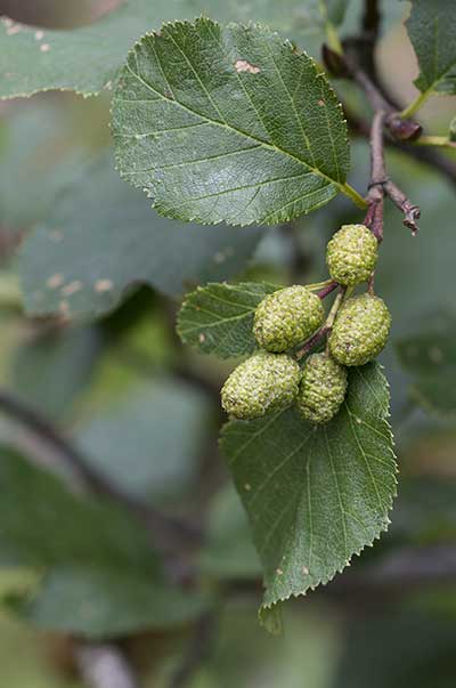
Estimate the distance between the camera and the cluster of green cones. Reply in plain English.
Looking through the camera, the cluster of green cones is about 264 mm away.

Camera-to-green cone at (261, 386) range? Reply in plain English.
The green cone at (261, 386) sits 259 mm from the camera.

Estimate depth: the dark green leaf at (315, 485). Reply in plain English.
The range from the camera to the dark green leaf at (315, 485) is 282 mm.

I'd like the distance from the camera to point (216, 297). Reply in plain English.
The depth of point (216, 297) is 280 mm.

